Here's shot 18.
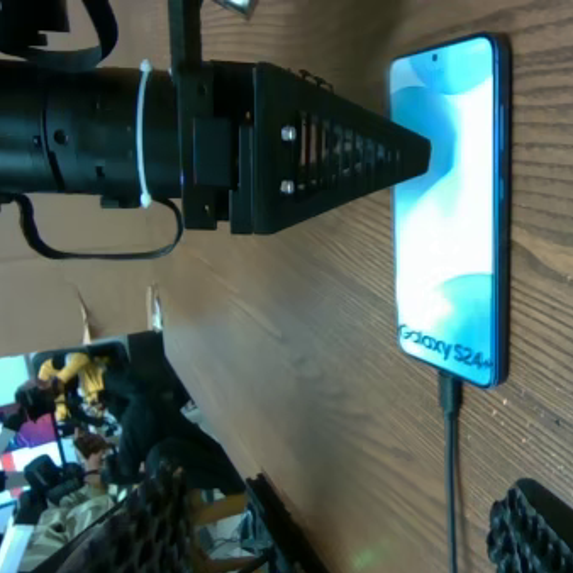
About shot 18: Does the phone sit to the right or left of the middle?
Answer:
right
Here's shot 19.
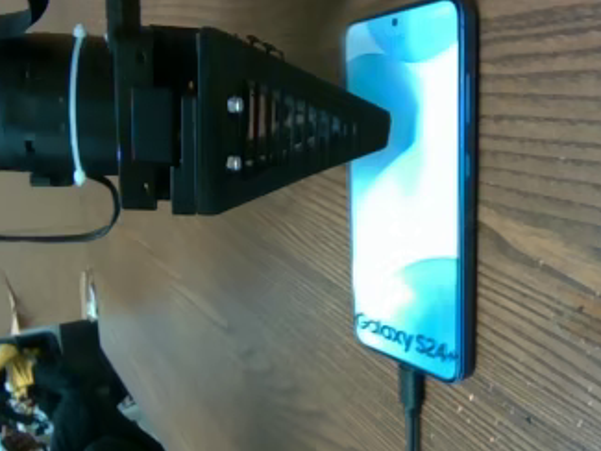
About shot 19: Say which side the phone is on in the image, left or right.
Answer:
right
